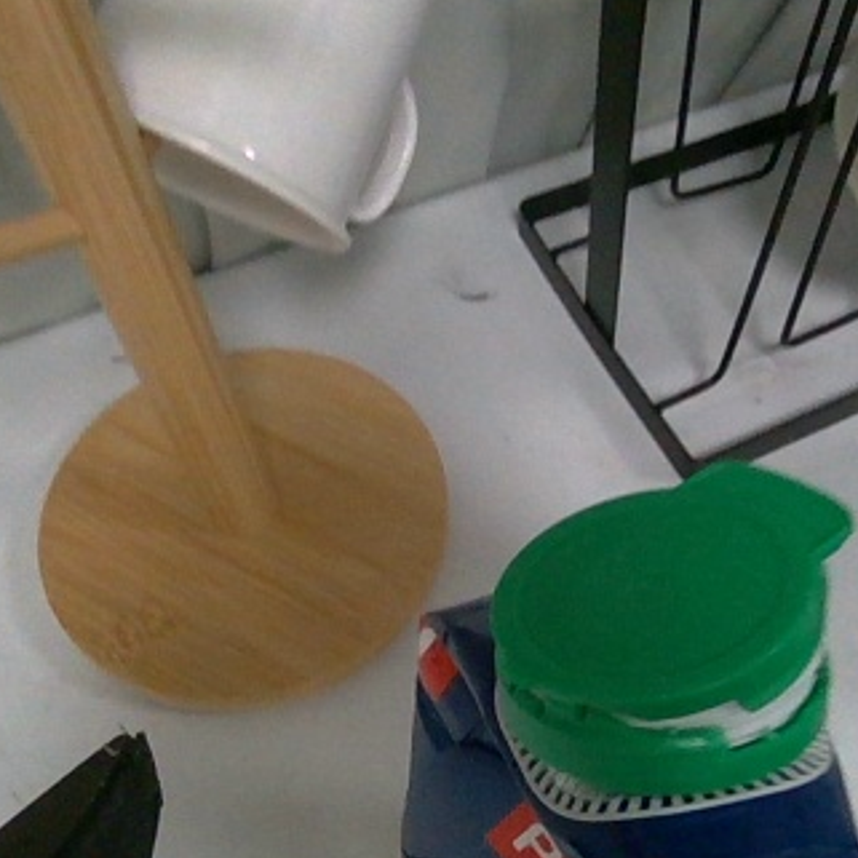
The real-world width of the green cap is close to 2.8 cm.
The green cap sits 9.4 cm from the camera.
